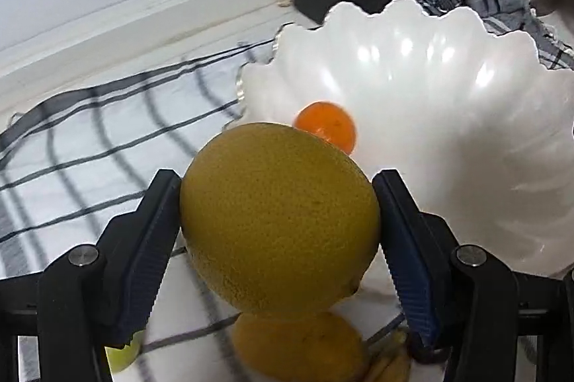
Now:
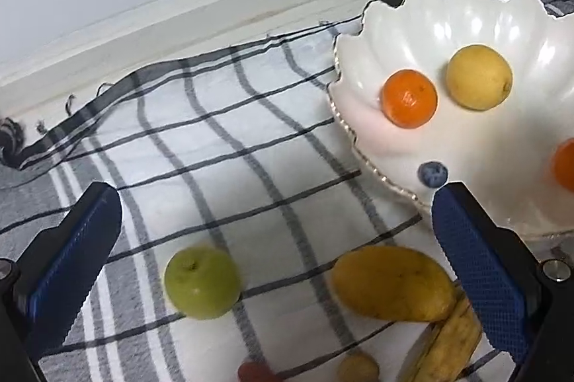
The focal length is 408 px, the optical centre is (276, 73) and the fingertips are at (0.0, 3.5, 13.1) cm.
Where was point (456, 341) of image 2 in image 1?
out of view
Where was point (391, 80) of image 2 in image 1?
[303, 114]
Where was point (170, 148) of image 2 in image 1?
[77, 185]
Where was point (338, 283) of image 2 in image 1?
[241, 341]
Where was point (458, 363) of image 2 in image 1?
out of view
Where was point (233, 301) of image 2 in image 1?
[136, 354]
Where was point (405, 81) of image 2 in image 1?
[318, 116]
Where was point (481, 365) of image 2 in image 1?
out of view
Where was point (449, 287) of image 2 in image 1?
[359, 351]
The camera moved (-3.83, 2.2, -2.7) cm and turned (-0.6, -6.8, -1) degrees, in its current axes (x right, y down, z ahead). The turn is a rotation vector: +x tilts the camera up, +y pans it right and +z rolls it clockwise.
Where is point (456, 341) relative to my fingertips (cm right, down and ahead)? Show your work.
In image 1: out of view, so can't triangulate
Depth ≈ 17.7 cm
Right of the camera ≈ 10.2 cm
Down from the camera ≈ 15.1 cm
From the fingertips = (right, down, depth) − fingertips = (10.2, 15.1, 17.7) − (0.0, 3.5, 13.1) = (10.2, 11.6, 4.6) cm
If I closed now, would that point be between the fingertips? no
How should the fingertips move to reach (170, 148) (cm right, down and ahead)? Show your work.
In image 1: (77, 185)
Lens distortion: too large to triangulate
Depth ≈ 35.1 cm
Right of the camera ≈ -9.4 cm
Down from the camera ≈ 6.7 cm
From the fingertips = (right, down, depth) − fingertips = (-9.4, 6.7, 35.1) − (0.0, 3.5, 13.1) = (-9.4, 3.2, 22.0) cm
If I closed now, would that point be between the fingertips? no
